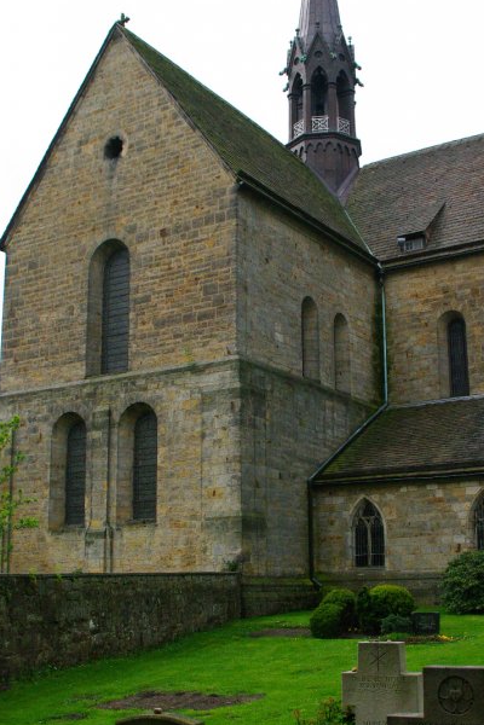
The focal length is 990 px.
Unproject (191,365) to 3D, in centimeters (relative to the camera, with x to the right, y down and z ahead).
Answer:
(-133, 8, 2658)

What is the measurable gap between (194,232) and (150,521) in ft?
26.3

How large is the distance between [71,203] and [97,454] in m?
8.20

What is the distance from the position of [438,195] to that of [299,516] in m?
14.3

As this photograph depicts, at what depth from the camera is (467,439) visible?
90.4ft

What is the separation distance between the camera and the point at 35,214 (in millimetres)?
31647

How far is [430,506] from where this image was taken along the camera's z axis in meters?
26.4

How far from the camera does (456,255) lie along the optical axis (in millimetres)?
32442

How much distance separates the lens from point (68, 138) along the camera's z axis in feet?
104

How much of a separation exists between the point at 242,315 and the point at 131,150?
690cm

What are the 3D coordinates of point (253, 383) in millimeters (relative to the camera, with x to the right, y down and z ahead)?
(309, 559, 26130)

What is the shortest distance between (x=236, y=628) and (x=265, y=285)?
9.73 m

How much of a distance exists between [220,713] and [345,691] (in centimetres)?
293

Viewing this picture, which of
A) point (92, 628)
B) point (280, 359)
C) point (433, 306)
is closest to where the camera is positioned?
point (92, 628)

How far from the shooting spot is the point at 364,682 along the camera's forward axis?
438 inches

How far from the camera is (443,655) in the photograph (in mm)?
17224

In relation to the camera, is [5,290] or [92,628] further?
[5,290]

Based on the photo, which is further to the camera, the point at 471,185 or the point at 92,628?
the point at 471,185

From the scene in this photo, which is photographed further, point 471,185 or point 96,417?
point 471,185

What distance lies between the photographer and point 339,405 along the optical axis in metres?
30.3

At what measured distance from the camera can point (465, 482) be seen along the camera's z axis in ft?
85.0

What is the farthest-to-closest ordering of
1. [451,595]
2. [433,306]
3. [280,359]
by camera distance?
[433,306] > [280,359] > [451,595]

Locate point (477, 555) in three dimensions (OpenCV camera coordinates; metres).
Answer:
(5.72, 4.69, 23.70)
